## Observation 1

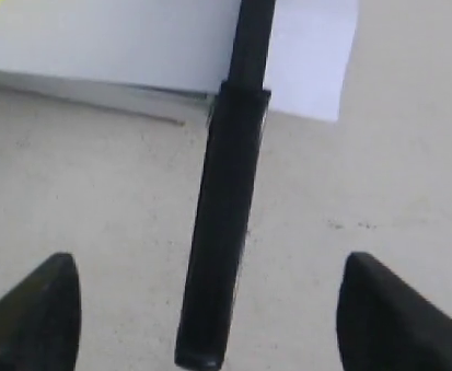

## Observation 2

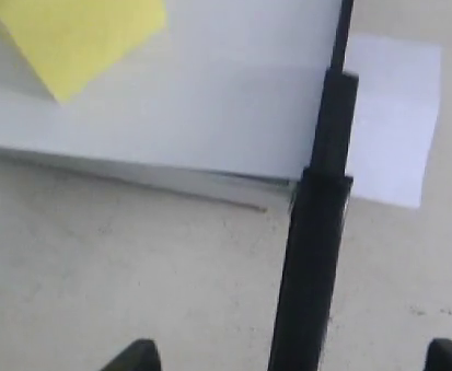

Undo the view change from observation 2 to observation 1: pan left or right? Left
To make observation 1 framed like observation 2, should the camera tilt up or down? Up
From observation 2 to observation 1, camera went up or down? Down
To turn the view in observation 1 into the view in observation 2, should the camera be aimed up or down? Up
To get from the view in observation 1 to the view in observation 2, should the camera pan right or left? Left
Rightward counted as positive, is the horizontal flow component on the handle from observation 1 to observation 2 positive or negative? Positive
